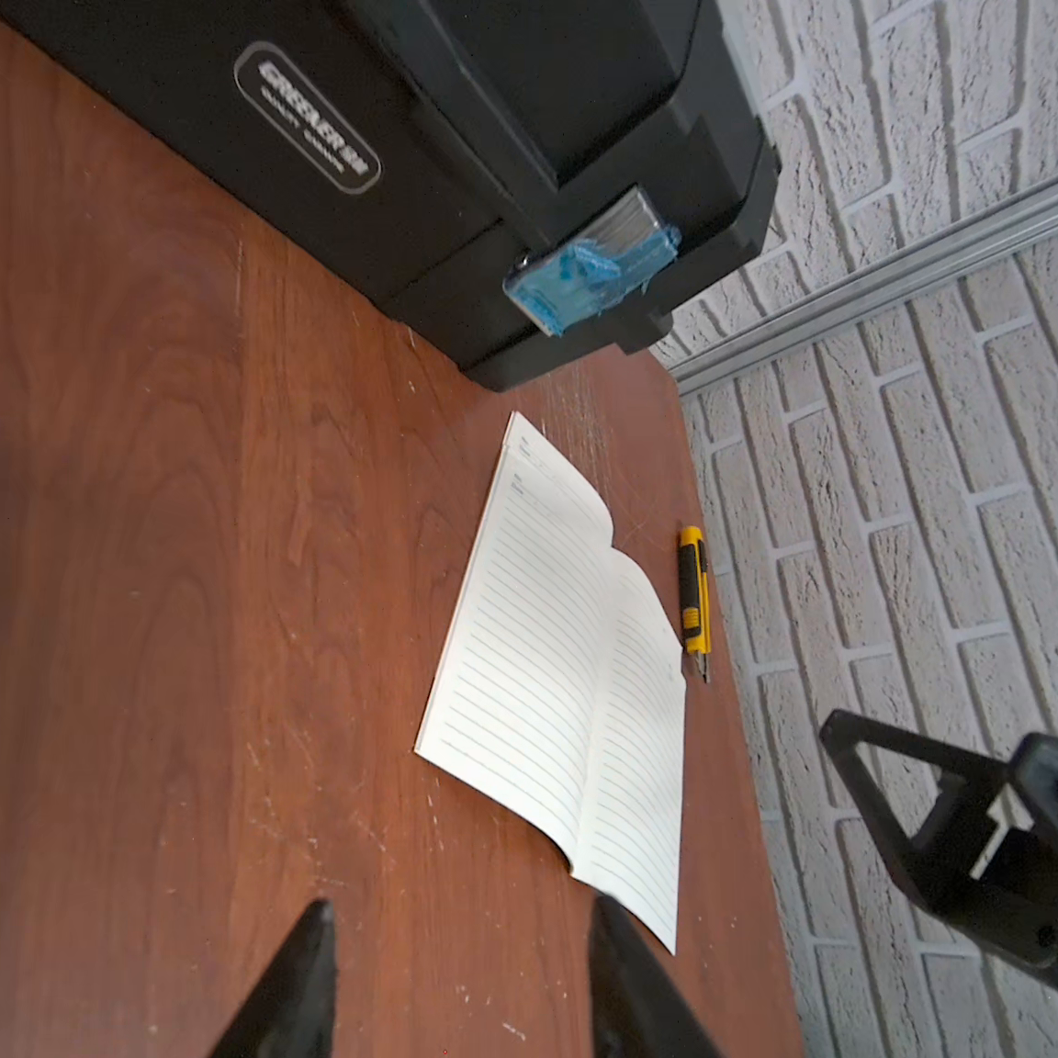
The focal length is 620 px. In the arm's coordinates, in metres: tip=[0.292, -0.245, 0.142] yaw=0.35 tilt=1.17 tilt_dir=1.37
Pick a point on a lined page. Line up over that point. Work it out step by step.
Lined page: pixel (525, 645)
Spot straight below the gripper: (99, 900)
Error right in the picture ≈ 0.203 m
Error up in the picture ≈ 0.118 m
Picture right, in the arm's axes = (cos(yaw), sin(yaw)) = (cos(0.35), sin(0.35)) = (0.939, 0.343)
Picture up, in the arm's axes = (-sin(yaw), cos(yaw)) = (-0.343, 0.939)
Move = error right · picture right + error up · picture up = 0.203 · (0.939, 0.343) + 0.118 · (-0.343, 0.939) = (0.150, 0.180) m
Target = tip + move = (0.292, -0.245) + (0.150, 0.180) = (0.442, -0.065) m
Length of the move = √(0.150² + 0.180²) = 0.234 m
Lined up already (within 0.02 m)? 0.234 ≥ 0.02, so no
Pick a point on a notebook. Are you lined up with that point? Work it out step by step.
Notebook: pixel (550, 725)
Spot straight below the gripper: (99, 900)
Error right in the picture ≈ 0.226 m
Error up in the picture ≈ 0.078 m
Picture right, in the arm's axes = (cos(yaw), sin(yaw)) = (cos(0.35), sin(0.35)) = (0.939, 0.343)
Picture up, in the arm's axes = (-sin(yaw), cos(yaw)) = (-0.343, 0.939)
Move = error right · picture right + error up · picture up = 0.226 · (0.939, 0.343) + 0.078 · (-0.343, 0.939) = (0.185, 0.151) m
Target = tip + move = (0.292, -0.245) + (0.185, 0.151) = (0.477, -0.094) m
Length of the move = √(0.185² + 0.151²) = 0.239 m
Lined up (within 0.02 m)? 0.239 ≥ 0.02, so no
